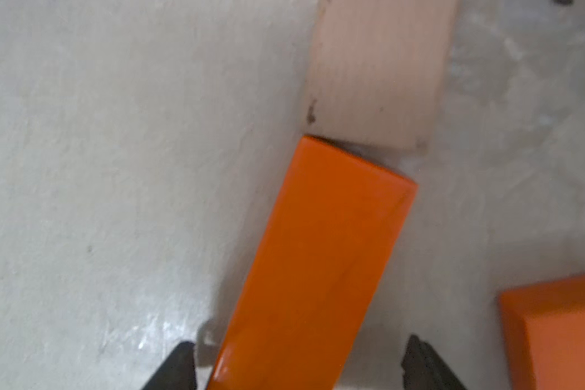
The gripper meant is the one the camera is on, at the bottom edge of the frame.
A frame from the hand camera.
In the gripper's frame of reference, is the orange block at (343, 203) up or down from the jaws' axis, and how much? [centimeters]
Up: 4 cm.
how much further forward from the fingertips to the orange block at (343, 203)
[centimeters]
Approx. 1 cm.
